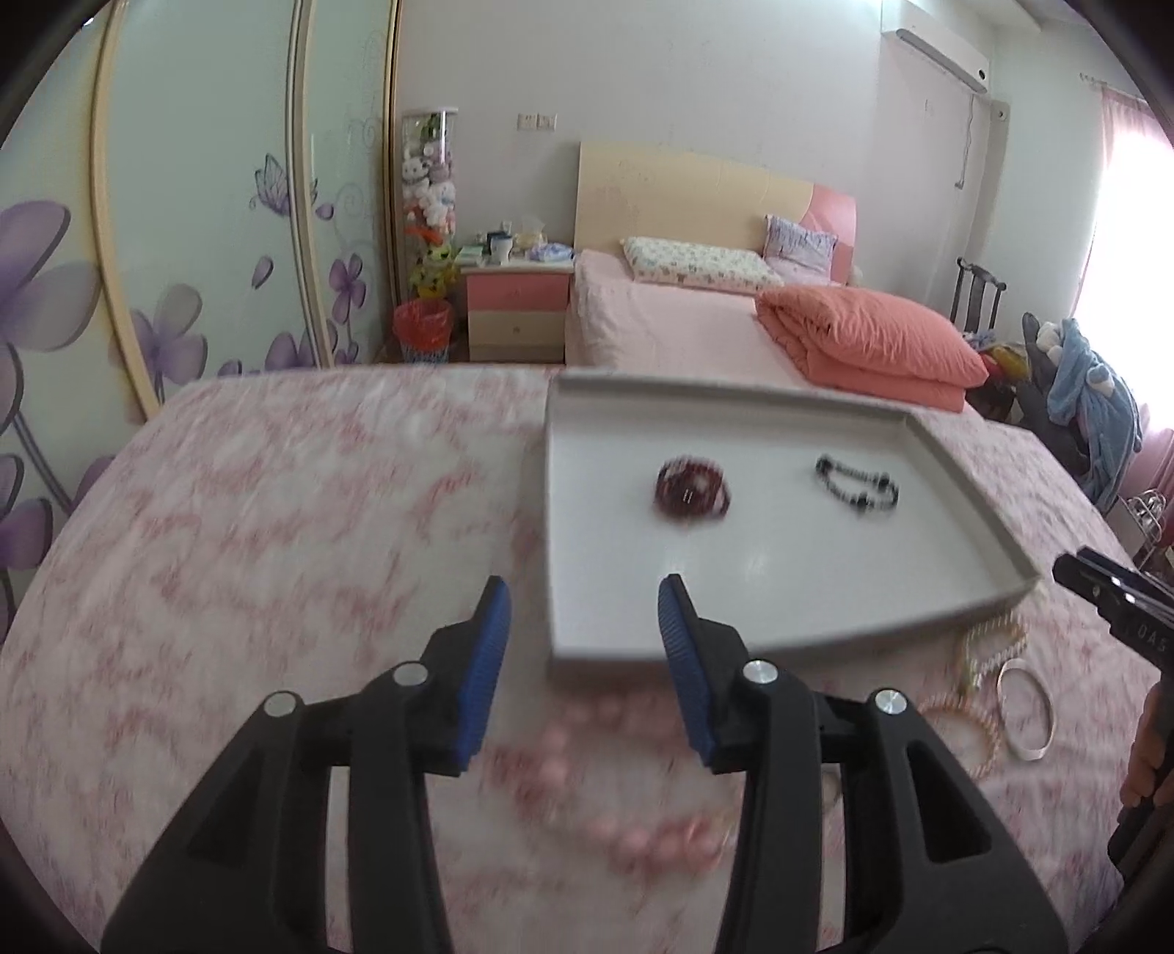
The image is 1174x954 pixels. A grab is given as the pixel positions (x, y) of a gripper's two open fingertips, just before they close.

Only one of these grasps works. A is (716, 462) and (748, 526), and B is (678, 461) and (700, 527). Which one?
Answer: B

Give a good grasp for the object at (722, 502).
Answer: [[639, 492], [734, 491]]

